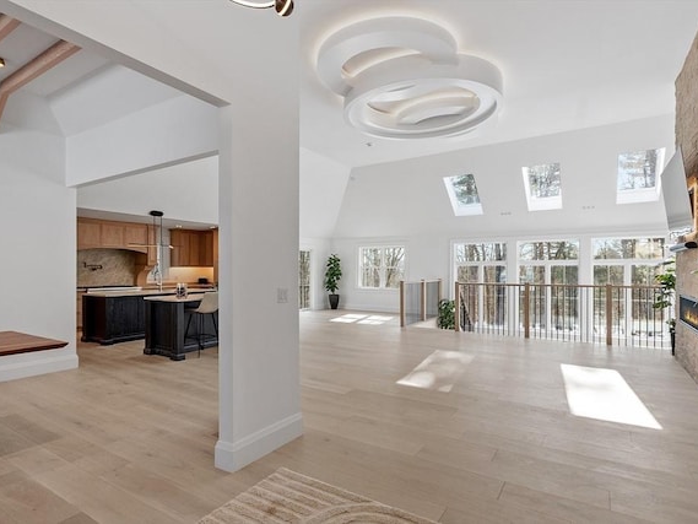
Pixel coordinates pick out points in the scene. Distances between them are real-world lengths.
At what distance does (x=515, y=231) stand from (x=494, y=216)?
2.33ft

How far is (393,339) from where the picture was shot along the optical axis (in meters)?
7.10

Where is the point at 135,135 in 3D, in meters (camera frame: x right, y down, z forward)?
(-2.29, -1.36, 4.21)

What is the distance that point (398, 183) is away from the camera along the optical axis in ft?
32.7

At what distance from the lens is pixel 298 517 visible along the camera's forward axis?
1999 mm

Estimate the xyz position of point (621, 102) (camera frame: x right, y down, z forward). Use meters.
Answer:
(4.00, -2.35, 5.92)

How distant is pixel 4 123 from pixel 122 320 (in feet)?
11.6

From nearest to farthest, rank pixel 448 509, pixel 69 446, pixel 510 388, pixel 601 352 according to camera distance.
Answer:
pixel 448 509 < pixel 69 446 < pixel 510 388 < pixel 601 352

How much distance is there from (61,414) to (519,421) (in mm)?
3938

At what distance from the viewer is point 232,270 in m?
2.49

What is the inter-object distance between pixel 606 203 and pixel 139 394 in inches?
363

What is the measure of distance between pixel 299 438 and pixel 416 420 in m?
1.01

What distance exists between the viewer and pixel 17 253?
14.8 feet

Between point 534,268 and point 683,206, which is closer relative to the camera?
point 683,206

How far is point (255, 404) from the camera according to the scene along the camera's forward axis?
8.69 feet

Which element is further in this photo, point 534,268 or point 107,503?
point 534,268

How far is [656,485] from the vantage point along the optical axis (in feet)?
7.78

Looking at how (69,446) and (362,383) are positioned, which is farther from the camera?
(362,383)

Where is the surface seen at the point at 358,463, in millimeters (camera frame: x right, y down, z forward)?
(63, 1314, 2590)

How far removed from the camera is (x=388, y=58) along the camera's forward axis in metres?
4.47

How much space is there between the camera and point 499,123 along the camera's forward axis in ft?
21.7

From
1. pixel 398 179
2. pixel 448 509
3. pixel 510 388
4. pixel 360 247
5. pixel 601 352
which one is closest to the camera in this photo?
pixel 448 509

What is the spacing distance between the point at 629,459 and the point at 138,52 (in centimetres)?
385
